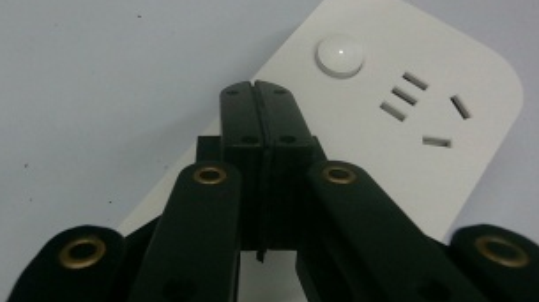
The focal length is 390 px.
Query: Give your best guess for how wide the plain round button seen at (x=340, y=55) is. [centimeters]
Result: Width-wise, the plain round button seen at (x=340, y=55) comes in at 1.4 centimeters.
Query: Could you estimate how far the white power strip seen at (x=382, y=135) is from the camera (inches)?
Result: The range from the camera to the white power strip seen at (x=382, y=135) is 4.3 inches.
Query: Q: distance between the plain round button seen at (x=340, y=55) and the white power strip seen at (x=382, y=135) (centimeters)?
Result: The actual distance between the plain round button seen at (x=340, y=55) and the white power strip seen at (x=382, y=135) is close to 2.8 centimeters.
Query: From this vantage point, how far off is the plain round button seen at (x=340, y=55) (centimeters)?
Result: The distance between the lens and the plain round button seen at (x=340, y=55) is 12.0 centimeters.
